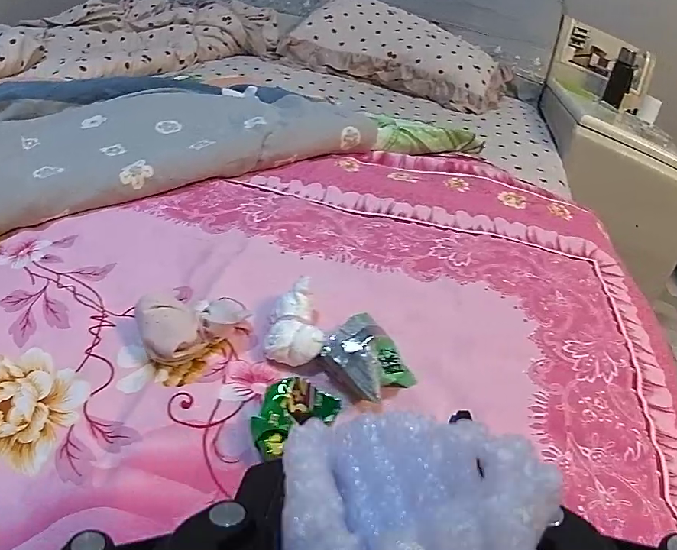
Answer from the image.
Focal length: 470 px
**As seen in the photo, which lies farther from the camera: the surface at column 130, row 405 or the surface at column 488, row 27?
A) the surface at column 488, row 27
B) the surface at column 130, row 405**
A

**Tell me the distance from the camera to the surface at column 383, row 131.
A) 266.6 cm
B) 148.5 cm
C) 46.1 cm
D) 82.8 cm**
D

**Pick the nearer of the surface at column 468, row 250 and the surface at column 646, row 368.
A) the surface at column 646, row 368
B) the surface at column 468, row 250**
A

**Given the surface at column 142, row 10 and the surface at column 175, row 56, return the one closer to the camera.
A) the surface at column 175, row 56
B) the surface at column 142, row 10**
A

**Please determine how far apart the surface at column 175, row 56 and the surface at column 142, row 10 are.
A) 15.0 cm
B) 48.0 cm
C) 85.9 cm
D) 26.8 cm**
B

